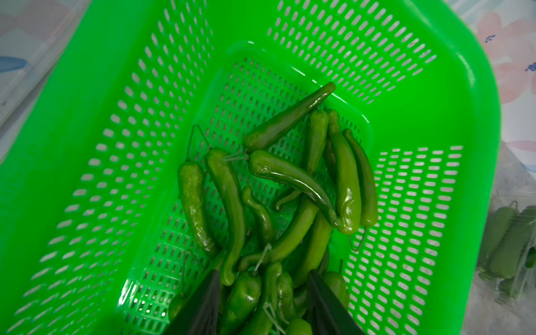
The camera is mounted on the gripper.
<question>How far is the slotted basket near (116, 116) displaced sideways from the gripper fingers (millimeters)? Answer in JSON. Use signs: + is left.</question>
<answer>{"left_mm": 76}</answer>
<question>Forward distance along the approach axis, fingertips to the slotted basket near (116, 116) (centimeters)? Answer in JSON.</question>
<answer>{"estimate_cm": 3.6}</answer>
